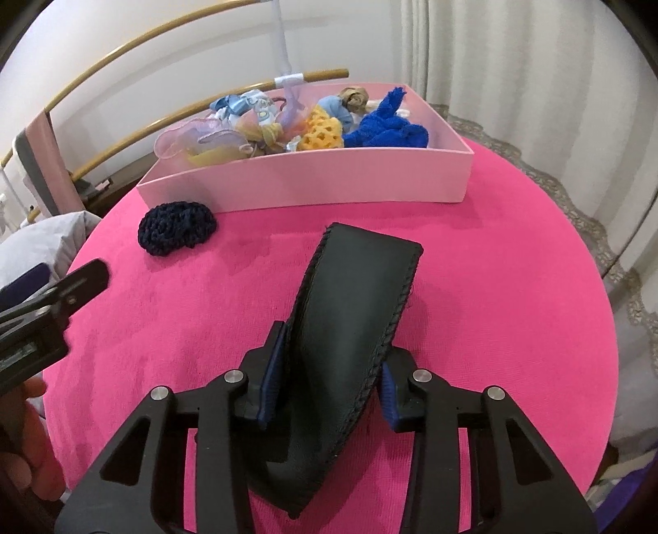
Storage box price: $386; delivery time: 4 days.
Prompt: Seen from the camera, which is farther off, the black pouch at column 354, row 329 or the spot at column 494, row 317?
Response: The spot at column 494, row 317, I'd say.

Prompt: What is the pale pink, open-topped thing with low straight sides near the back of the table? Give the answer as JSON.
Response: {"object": "box"}

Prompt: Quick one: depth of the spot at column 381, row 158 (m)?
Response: That's 0.163 m.

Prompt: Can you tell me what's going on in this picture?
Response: A black gripper is holding a dark, stitched-edge item over a round table with a bright pink cover, where a box of colourful fabric pieces and a dark crumpled accessory also sit.

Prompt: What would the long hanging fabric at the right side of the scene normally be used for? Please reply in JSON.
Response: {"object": "curtain", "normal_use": "covering a window or opening to block light and give privacy"}

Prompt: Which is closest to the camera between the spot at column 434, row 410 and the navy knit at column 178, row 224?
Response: The spot at column 434, row 410 is closer to the camera.

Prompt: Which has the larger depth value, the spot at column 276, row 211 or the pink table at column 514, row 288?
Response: The farther one is the spot at column 276, row 211.

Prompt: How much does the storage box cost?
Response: The storage box costs $386.

